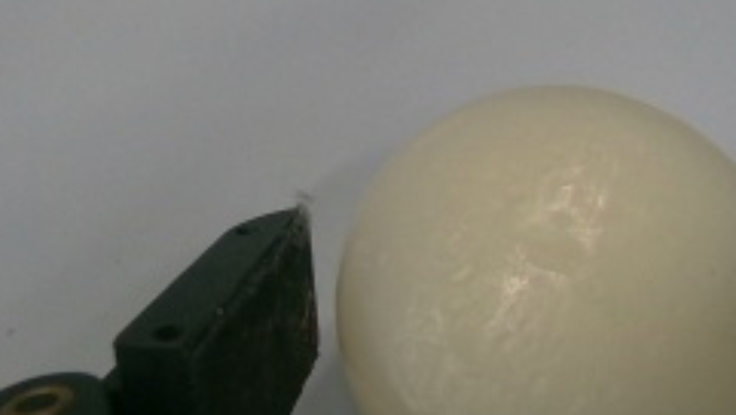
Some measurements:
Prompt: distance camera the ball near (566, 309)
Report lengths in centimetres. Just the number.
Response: 8.4

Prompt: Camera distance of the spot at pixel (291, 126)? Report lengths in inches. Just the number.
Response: 5.6

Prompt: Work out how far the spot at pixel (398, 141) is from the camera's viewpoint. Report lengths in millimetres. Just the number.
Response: 139

